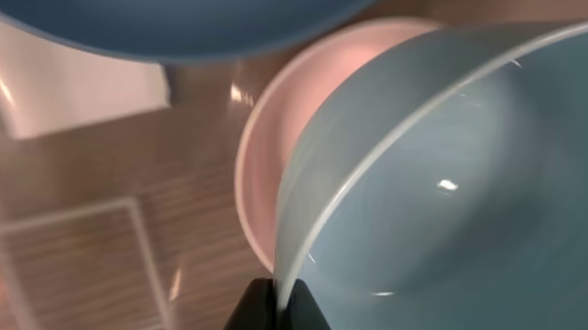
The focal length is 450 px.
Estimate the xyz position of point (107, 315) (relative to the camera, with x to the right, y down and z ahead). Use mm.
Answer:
(-99, 80, 240)

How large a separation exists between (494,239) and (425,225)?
0.071 ft

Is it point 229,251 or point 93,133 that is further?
point 229,251

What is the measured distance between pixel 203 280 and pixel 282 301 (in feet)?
0.573

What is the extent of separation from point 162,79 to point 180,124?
0.074 feet

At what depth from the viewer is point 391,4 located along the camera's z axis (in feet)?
0.701

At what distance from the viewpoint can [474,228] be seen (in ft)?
0.456

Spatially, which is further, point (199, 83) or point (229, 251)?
point (229, 251)

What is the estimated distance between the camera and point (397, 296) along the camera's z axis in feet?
0.463

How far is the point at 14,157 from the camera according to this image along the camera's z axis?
0.205m

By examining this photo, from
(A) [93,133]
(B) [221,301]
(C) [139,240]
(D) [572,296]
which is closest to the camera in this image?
(D) [572,296]

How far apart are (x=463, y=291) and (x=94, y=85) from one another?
171 mm

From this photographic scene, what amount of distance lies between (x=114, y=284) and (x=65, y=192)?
0.183 feet

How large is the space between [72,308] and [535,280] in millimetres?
216

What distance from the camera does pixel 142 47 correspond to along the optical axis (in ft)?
0.471

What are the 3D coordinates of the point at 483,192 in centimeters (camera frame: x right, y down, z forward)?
(5.7, 0.8, 13.6)

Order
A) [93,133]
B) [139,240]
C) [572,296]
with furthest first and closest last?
[139,240], [93,133], [572,296]

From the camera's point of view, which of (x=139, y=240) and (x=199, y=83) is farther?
(x=139, y=240)

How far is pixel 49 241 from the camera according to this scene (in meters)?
0.221

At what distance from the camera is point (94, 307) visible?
237mm

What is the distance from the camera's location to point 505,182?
0.443 feet

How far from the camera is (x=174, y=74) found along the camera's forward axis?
8.09 inches

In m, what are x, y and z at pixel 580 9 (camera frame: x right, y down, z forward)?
(0.149, -0.081, 0.232)
